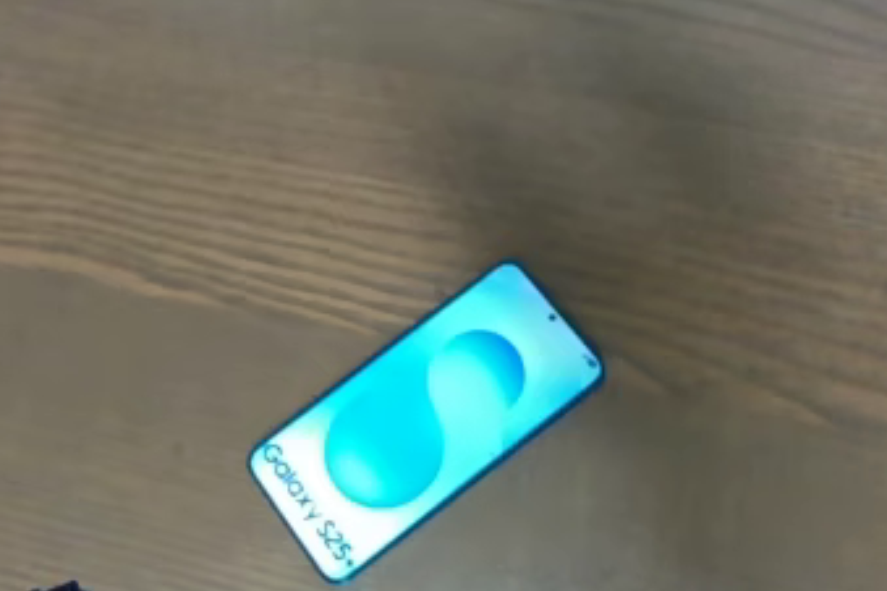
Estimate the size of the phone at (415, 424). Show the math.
Real span ~ 15.8 cm
Opposite edges: (288, 522), (562, 312)
Apparent span = sqrt((562 - 288)**2 + (522 - 312)**2) = 345 px
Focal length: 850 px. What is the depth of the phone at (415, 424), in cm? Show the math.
Depth = focal length * real span / apparent span = 850 * 15.8 / 345 = 38.9 cm
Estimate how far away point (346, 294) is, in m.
0.418
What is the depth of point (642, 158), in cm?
42.6
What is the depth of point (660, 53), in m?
0.440
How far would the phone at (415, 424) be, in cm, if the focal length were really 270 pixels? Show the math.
Depth = focal length * real span / apparent span = 270 * 15.8 / 345 = 12.4 cm
